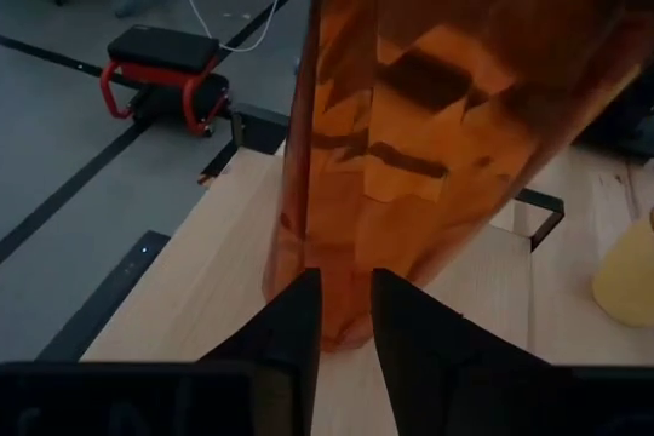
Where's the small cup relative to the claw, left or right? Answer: Right
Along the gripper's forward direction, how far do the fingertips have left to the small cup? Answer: Approximately 19.4cm
